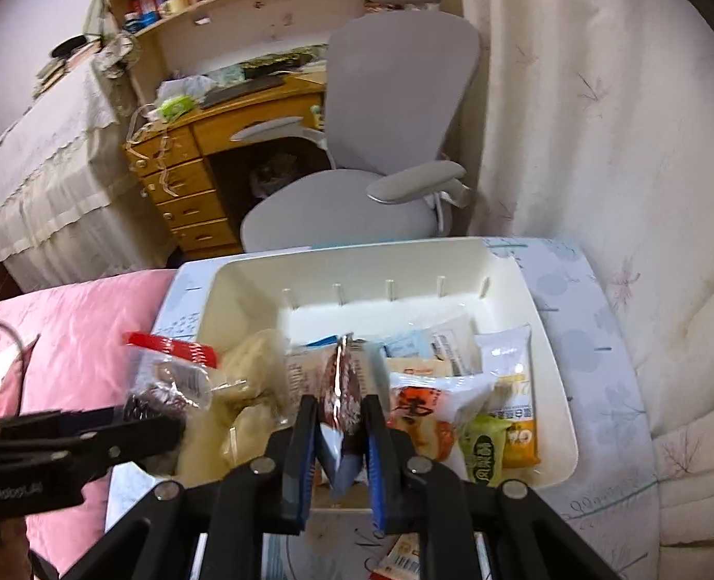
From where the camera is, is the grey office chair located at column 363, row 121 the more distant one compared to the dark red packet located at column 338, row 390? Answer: yes
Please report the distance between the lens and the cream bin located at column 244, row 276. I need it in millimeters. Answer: 347mm
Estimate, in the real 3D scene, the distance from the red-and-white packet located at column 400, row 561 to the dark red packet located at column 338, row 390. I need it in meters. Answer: 0.211m
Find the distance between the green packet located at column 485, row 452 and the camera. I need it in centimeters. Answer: 21.5cm
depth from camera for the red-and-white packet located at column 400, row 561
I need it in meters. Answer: 0.191m
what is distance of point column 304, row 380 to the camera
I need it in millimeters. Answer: 258mm
